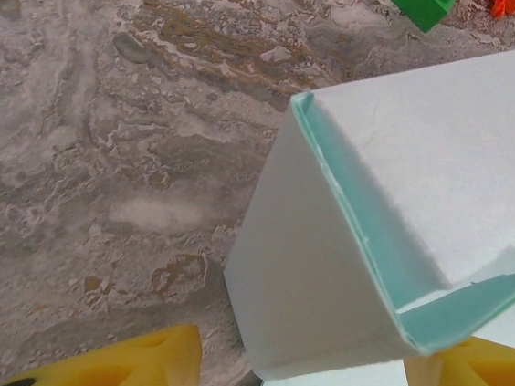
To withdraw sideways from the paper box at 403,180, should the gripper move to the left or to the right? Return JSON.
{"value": "left"}
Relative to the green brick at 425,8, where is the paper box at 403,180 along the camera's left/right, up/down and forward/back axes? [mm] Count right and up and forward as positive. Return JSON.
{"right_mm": -60, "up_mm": -116, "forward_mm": -156}
